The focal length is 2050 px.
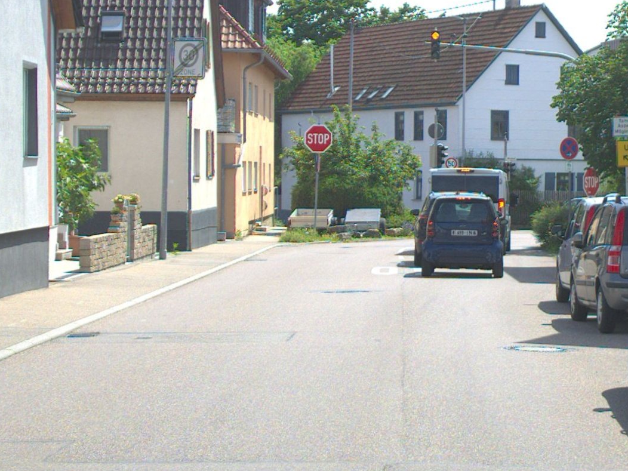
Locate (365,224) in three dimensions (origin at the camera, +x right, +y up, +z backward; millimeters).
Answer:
(1693, 346, -67658)

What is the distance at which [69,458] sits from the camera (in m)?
12.2

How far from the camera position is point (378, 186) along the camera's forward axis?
71.5 meters

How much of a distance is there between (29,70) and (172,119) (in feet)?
77.9

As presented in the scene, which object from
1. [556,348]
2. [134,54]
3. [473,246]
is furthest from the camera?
[134,54]

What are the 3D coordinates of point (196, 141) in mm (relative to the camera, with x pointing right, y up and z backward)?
(-2947, 2338, -51274)

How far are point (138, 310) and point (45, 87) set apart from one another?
4.29 metres

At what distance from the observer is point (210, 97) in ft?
167

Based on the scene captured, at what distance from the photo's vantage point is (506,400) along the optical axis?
15430mm

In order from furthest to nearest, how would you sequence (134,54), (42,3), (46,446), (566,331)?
(134,54), (42,3), (566,331), (46,446)

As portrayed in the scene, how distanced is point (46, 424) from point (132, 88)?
37675mm

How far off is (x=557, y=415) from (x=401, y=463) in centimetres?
314

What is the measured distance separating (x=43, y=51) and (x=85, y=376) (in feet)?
39.0

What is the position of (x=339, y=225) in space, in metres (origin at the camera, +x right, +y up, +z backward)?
(0.86, 0.35, -69.30)

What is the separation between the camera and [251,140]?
65.2 meters

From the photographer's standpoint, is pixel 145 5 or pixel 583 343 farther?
pixel 145 5

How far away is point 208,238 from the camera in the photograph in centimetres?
5140

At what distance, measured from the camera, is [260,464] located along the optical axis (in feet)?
38.4

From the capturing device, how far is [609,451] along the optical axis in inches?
491

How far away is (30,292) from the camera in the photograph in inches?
1114

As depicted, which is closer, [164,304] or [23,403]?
[23,403]

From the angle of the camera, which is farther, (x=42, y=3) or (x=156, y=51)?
(x=156, y=51)

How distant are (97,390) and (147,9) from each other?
122ft
